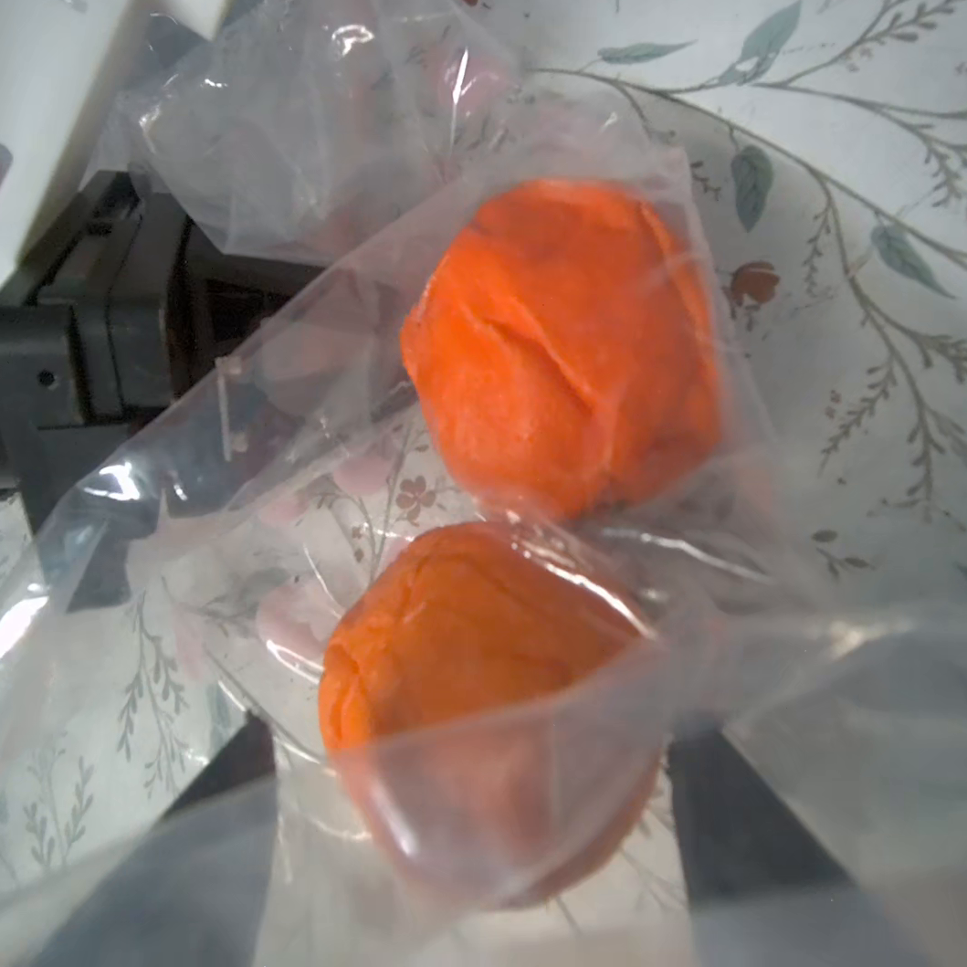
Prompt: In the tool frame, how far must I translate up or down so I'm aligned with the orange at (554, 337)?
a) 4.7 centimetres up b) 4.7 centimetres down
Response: a

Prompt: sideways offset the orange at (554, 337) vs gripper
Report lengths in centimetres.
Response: 1.3 centimetres right

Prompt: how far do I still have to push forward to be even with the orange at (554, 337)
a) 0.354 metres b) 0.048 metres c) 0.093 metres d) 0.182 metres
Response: b

